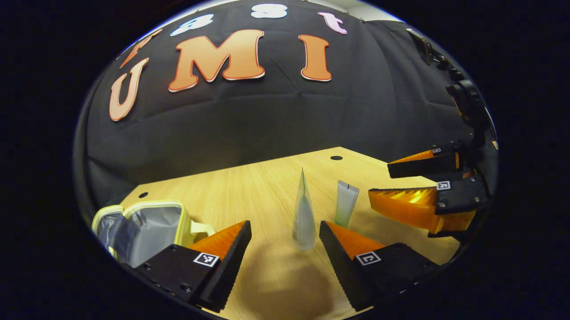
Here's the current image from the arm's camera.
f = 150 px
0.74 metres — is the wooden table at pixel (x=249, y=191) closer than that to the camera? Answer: yes
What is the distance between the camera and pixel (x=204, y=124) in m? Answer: 0.47
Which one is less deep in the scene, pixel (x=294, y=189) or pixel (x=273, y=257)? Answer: pixel (x=273, y=257)
